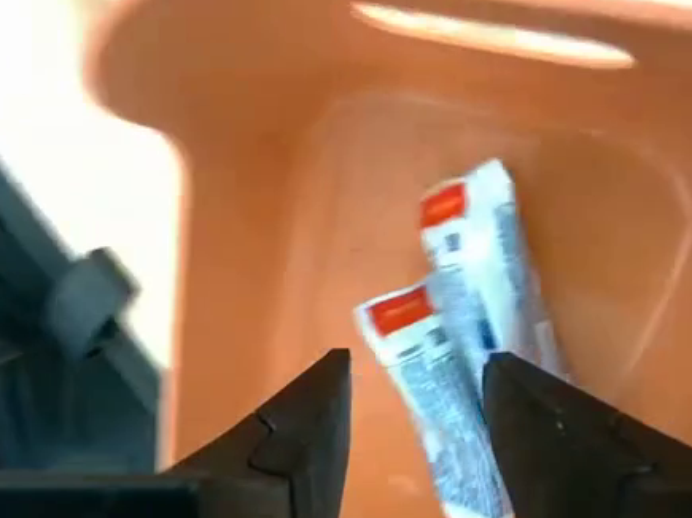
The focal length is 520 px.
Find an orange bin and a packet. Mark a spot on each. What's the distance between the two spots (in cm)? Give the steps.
Orange bin: at (686, 151), depth ≈ 12.7 cm
Packet: at (484, 280), depth ≈ 14.1 cm
Offset across the image ≈ 5.7 cm
Depth offset = 14.1 − 12.7 = 1.4 cm
Straight-line distance = √(offset across the image² + depth offset²) = √(5.7² + 1.4²) = 5.9 cm
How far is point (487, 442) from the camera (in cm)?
14.9
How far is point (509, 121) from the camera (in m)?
0.143
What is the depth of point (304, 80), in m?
0.144
